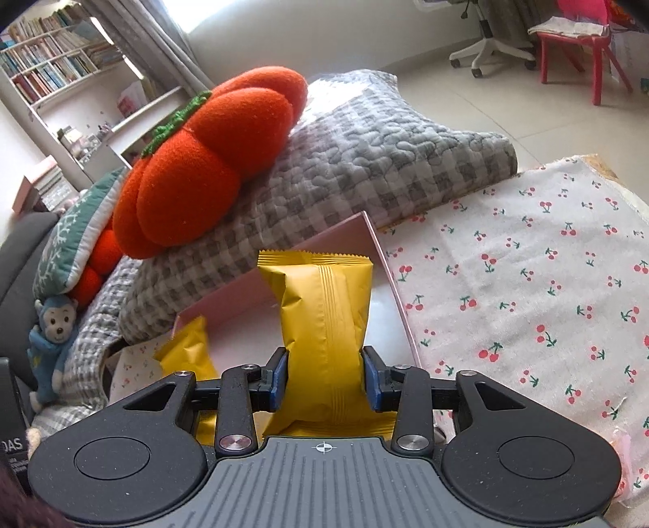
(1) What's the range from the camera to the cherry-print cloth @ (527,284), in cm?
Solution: Looks like 19.3 cm.
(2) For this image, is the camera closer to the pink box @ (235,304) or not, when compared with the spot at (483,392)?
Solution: no
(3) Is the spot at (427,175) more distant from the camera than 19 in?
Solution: no
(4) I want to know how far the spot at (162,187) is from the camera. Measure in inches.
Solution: Depth: 11.5 in.
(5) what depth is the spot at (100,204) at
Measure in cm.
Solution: The depth is 59.0 cm.
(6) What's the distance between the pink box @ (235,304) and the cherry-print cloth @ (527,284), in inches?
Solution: Somewhere around 11.4 in.
